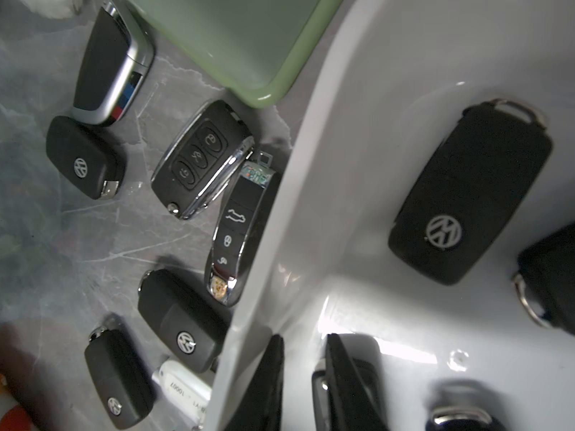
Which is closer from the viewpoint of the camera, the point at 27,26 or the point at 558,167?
the point at 558,167

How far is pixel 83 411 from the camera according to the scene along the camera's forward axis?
0.220 meters

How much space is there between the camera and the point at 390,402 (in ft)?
0.390

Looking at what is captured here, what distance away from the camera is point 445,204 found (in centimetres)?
8.8

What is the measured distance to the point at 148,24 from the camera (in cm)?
15.1

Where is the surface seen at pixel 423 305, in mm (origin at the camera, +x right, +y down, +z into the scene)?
(64, 39, 112)

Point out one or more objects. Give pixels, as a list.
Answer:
- storage box (315, 149)

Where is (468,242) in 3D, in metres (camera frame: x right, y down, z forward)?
(0.067, 0.009, 0.088)

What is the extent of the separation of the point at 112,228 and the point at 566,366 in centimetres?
26.2

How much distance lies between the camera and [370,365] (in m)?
0.120

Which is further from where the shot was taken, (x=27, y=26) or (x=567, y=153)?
(x=27, y=26)

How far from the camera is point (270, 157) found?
123 millimetres

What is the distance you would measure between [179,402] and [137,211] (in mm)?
121

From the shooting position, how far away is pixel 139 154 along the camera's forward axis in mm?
166

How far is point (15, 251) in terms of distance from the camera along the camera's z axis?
0.233m

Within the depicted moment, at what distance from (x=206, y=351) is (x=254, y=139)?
11.7cm

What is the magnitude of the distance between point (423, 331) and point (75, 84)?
0.270 metres
